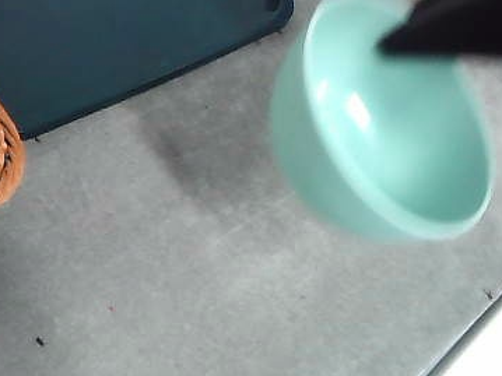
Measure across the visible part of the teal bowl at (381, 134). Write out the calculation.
True size ≈ 12.3 cm
Edges: (299, 39), (467, 229)
Apparent size = sqrt((467 - 299)^2 + (229 - 39)^2) = 254 px
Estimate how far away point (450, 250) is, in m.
0.464
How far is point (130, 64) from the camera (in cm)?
41.5
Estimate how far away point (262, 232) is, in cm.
40.9
